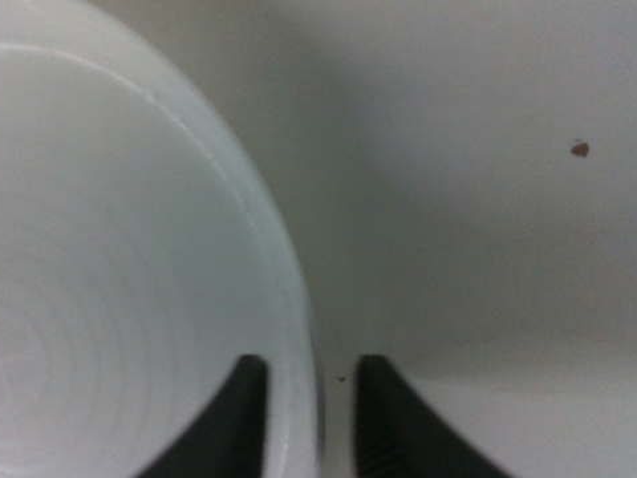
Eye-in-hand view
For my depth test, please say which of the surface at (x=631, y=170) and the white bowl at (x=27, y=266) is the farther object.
The white bowl at (x=27, y=266).
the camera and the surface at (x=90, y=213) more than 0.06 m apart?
Yes.
